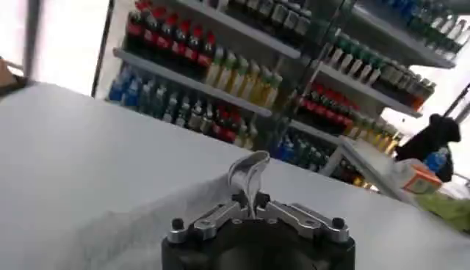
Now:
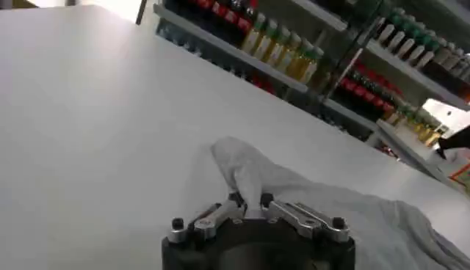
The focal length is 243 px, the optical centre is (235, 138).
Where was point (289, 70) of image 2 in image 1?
[252, 98]
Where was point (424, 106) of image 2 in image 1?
[381, 115]
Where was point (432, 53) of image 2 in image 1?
[378, 70]
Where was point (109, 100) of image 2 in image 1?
[47, 206]
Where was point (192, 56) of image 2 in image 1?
[144, 117]
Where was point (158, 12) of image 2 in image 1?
[119, 56]
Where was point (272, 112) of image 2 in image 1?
[221, 166]
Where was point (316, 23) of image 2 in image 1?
[272, 53]
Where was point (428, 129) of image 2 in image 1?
[387, 137]
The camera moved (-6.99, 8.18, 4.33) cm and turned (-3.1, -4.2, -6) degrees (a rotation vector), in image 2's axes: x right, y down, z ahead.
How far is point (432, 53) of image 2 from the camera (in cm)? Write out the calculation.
Match in image 1: (378, 70)
Lens distortion: small
With the camera's turn undone = (378, 70) rotated by (3.1, 4.2, 6) degrees = (413, 69)
Shift in x = 413 - 432 = -19 px
Pixels from centre = 413 - 235 = 178 px
Depth = (focal length * move right - pixels from centre * move ahead) / shift = (243 * (-6.99) - 178 * 4.33) / (-19) = (-1698.57 - 770.74) / (-19) = -2469.31 / (-19) = 130.0 cm
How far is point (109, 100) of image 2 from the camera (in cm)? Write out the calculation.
Match in image 1: (47, 206)
Lens distortion: small
With the camera's turn undone = (47, 206) rotated by (3.1, 4.2, 6) degrees = (71, 171)
Shift in y = 171 - 100 = 71 px
Pixels from centre = 171 - 138 = 33 px
Depth = (focal length * move down - pixels from centre * move ahead) / shift = (243 * 8.18 - 33 * 4.33) / 71 = (1987.74 - 142.89) / 71 = 1844.85 / 71 = 26.0 cm
